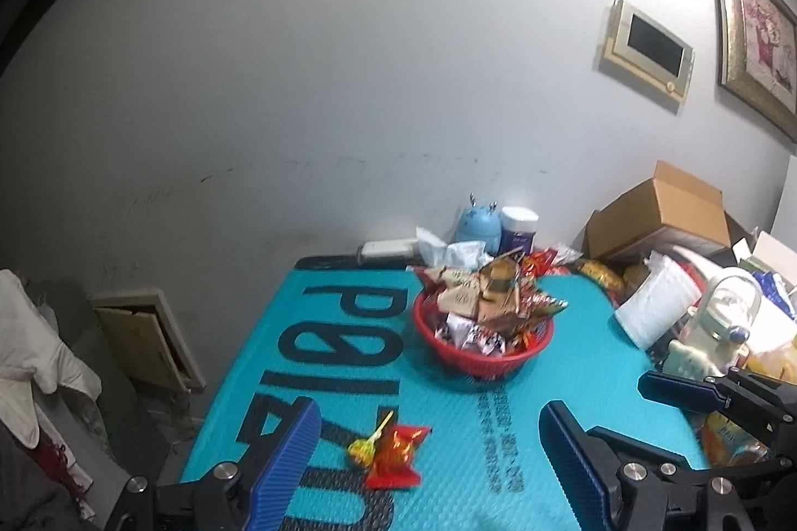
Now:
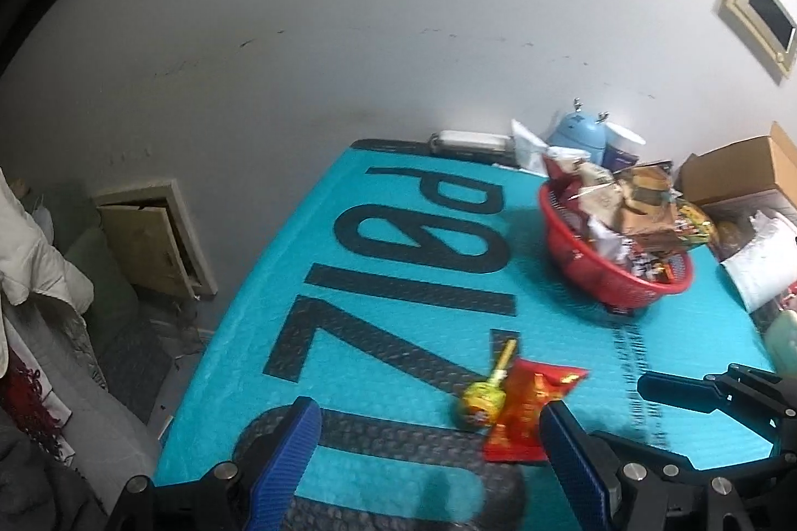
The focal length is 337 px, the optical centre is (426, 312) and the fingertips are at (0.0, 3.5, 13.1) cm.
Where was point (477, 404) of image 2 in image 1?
[354, 453]
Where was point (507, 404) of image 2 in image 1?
[377, 452]
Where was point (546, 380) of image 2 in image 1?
[401, 436]
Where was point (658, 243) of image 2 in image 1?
[505, 323]
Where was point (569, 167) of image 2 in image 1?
[436, 276]
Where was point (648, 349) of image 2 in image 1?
[511, 405]
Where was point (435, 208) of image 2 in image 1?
[350, 319]
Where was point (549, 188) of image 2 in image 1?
[425, 295]
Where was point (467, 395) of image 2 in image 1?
[349, 448]
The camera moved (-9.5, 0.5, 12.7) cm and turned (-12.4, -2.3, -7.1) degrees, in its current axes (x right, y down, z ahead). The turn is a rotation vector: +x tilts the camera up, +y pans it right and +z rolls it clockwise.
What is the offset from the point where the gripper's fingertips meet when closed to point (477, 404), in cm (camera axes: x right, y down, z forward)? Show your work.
Same point in image 1: (354, 453)
Lens distortion: too large to triangulate
Depth by eye ~ 18.5 cm
Right of the camera ~ 2.9 cm
Down from the camera ~ 5.3 cm
Offset = (right, down, depth) - fingertips = (2.9, 5.3, 18.5) - (0.0, 3.5, 13.1) = (2.9, 1.8, 5.4) cm
If I closed now, would that point be between the fingertips? no
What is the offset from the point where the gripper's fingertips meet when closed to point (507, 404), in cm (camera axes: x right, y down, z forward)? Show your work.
Same point in image 1: (377, 452)
Lens distortion: too large to triangulate
Depth by eye ~ 19.4 cm
Right of the camera ~ 4.9 cm
Down from the camera ~ 5.6 cm
Offset = (right, down, depth) - fingertips = (4.9, 5.6, 19.4) - (0.0, 3.5, 13.1) = (4.9, 2.1, 6.3) cm
If I closed now, would that point be between the fingertips? no
